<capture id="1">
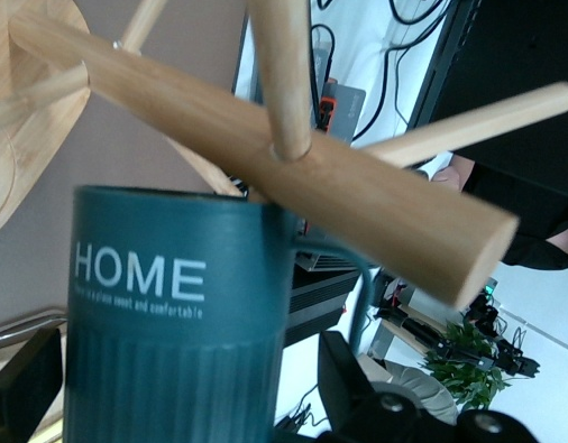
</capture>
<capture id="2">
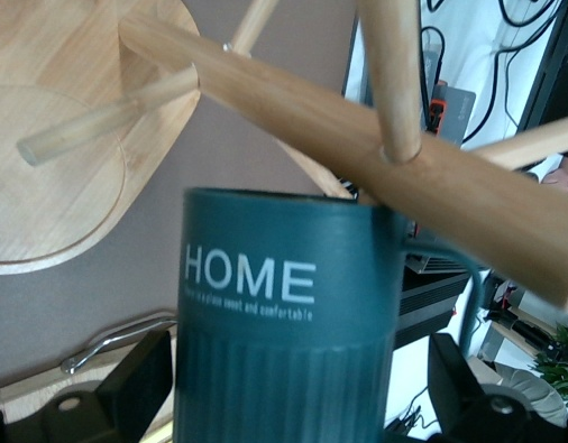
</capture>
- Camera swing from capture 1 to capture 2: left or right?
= left
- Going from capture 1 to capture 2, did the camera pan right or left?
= left
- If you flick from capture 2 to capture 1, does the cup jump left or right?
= left
